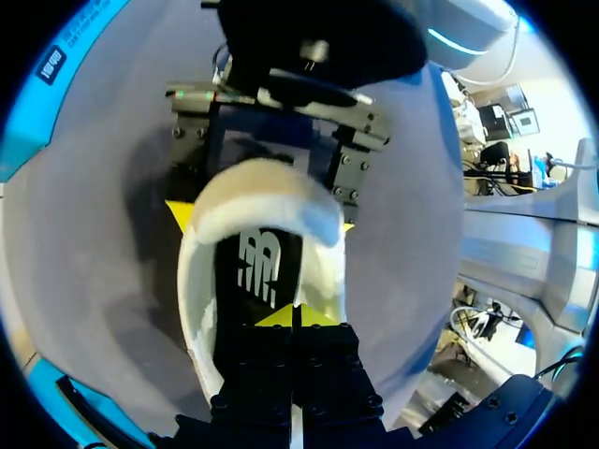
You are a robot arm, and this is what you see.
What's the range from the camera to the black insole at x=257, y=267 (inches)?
5.2 inches, roughly.
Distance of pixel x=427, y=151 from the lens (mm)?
I'd estimate 215 millimeters.
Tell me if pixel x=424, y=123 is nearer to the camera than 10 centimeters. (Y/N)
N
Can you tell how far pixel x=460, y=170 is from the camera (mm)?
Looks like 245 millimeters.
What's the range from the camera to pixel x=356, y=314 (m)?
It's 0.205 meters away.
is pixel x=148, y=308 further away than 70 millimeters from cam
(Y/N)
Y
